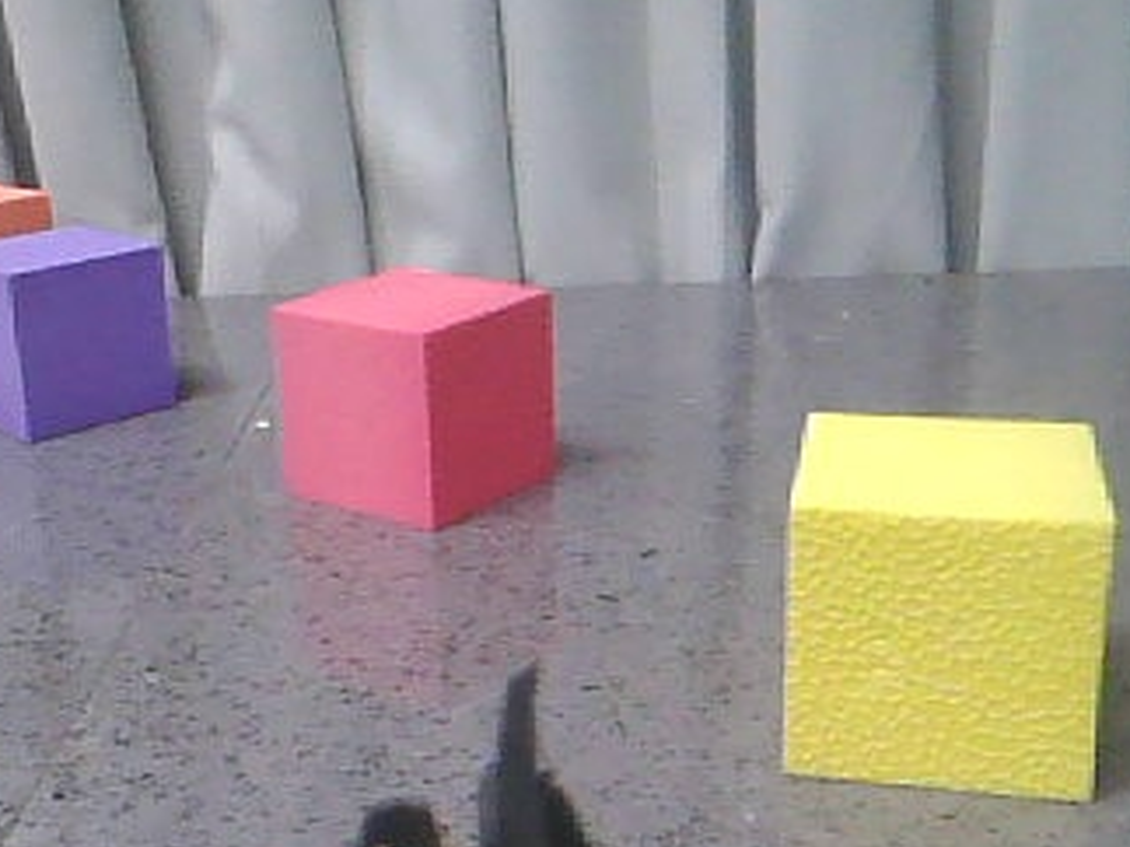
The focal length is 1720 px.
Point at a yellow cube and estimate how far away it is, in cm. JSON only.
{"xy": [949, 603], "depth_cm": 33.4}
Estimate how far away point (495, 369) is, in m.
0.506
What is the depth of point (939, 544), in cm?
33.1
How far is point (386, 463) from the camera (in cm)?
50.2
